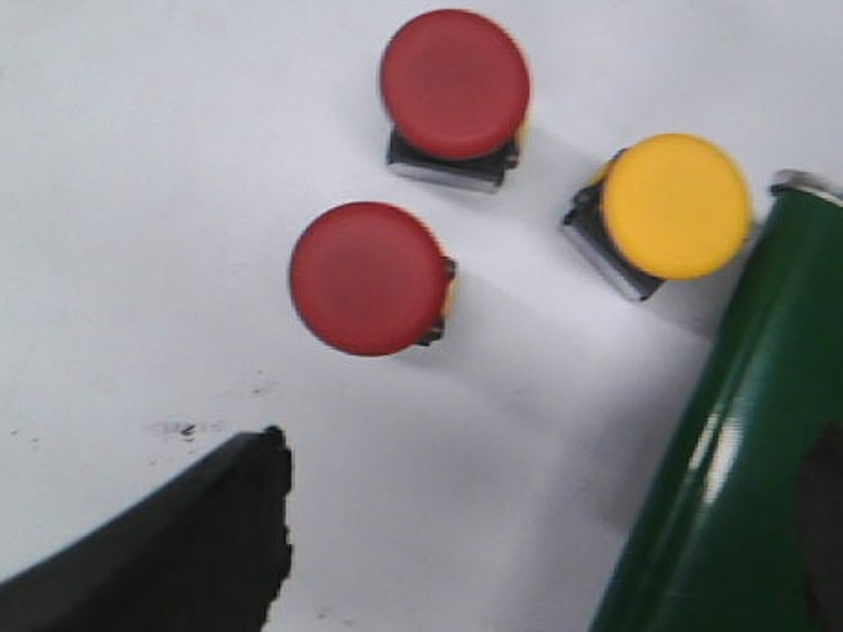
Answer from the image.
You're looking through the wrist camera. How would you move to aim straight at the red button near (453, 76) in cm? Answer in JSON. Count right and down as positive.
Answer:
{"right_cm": -2.2, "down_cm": -4.2}
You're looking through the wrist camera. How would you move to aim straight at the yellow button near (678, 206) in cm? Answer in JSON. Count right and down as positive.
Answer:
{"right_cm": 3.5, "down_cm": -1.0}
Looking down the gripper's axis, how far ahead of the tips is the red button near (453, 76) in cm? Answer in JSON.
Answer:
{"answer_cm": 13.5}
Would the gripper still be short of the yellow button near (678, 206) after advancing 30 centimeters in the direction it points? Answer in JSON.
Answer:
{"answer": false}
